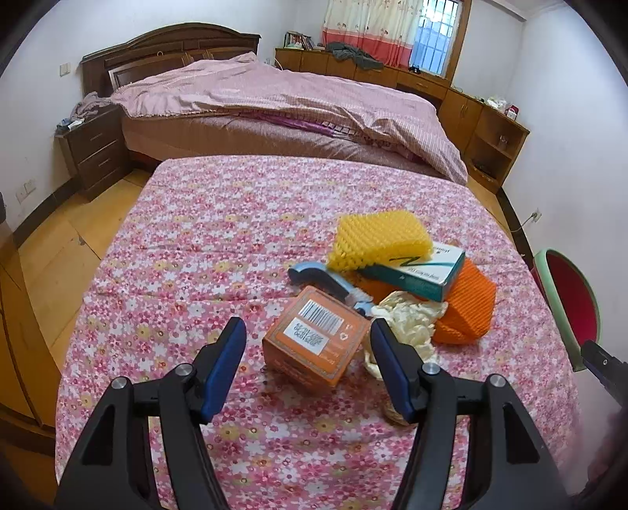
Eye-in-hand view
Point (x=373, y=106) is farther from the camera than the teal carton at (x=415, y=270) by 77 centimeters.
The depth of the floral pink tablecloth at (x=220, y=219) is 24 centimeters.
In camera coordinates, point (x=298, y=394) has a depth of 14 centimeters.
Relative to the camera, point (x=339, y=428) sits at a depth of 13 centimeters.
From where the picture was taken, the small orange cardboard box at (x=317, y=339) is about 12 centimeters away.
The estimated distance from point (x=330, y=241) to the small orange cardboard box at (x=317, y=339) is 14 centimeters.
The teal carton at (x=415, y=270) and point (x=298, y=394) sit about 12 centimeters from each other.
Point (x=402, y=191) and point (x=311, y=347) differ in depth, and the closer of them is point (x=311, y=347).
